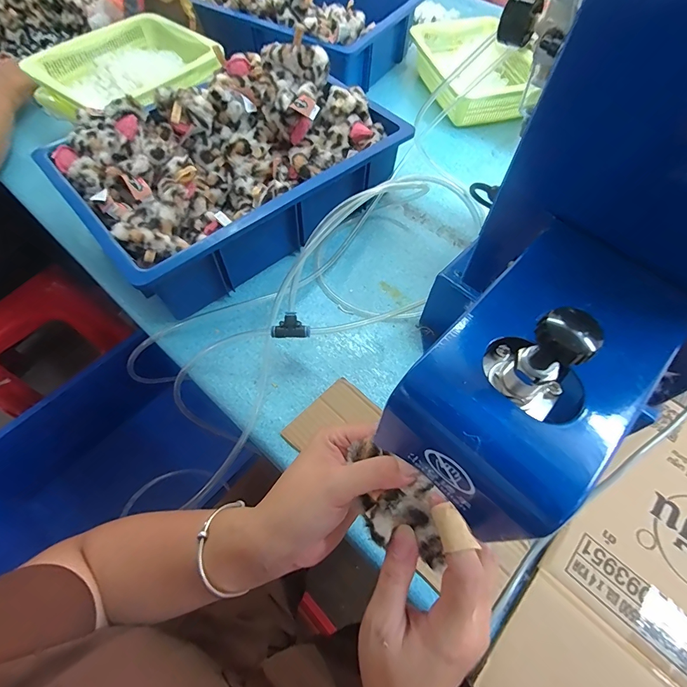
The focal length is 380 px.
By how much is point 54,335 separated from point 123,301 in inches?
43.51

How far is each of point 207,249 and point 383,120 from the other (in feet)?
1.155

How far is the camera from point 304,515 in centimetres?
25.1

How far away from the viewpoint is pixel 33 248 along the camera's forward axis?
80.8 cm

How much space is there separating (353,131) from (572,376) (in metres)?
0.511

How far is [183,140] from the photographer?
0.559 m

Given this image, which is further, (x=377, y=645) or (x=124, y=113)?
(x=124, y=113)

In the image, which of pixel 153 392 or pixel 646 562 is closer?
pixel 646 562

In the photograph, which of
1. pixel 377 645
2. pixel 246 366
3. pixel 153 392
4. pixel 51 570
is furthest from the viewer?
pixel 153 392

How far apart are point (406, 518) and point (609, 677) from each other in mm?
279

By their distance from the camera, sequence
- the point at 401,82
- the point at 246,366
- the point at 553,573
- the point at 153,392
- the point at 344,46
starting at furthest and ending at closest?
the point at 153,392 > the point at 401,82 > the point at 344,46 > the point at 246,366 > the point at 553,573

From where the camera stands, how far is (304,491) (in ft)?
0.849

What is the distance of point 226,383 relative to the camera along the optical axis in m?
0.478

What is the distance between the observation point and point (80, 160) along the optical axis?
1.652 ft

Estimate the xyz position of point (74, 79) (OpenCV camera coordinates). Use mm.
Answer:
(-496, -488, 704)

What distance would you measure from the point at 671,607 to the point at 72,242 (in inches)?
33.54

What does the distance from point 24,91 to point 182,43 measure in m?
0.320

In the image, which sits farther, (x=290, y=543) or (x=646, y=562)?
(x=646, y=562)

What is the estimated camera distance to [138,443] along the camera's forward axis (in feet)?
4.112

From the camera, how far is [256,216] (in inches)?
18.37

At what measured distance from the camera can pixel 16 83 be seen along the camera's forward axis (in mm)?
733

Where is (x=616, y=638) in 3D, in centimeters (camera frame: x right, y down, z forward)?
(24.8, 26.8, 34.6)

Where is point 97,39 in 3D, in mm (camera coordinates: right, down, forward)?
(-453, -561, 703)
